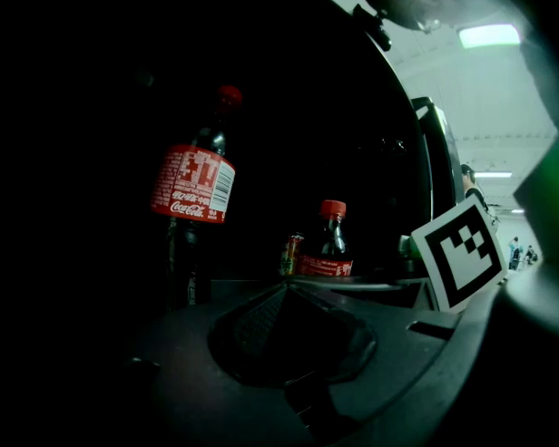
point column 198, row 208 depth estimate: 85 mm
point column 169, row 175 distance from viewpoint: 74 mm
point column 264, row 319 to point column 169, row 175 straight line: 113 mm
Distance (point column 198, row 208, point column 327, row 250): 122 mm
